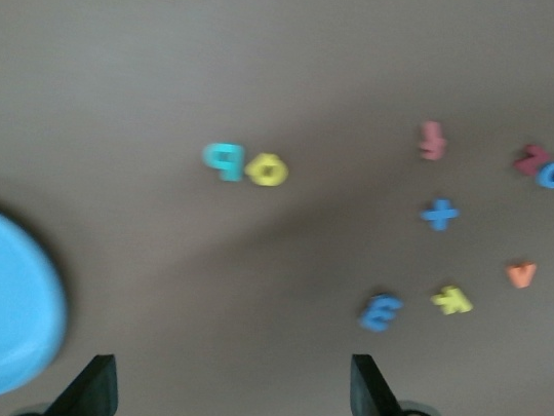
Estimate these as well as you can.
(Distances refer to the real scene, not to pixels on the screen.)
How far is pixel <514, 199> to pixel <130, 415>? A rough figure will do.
44 centimetres
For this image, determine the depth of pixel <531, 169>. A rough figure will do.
37 centimetres
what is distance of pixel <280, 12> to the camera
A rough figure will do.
32 centimetres
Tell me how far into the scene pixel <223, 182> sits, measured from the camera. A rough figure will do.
35 centimetres
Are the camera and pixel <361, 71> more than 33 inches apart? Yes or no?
no
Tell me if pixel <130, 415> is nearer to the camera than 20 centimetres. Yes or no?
no
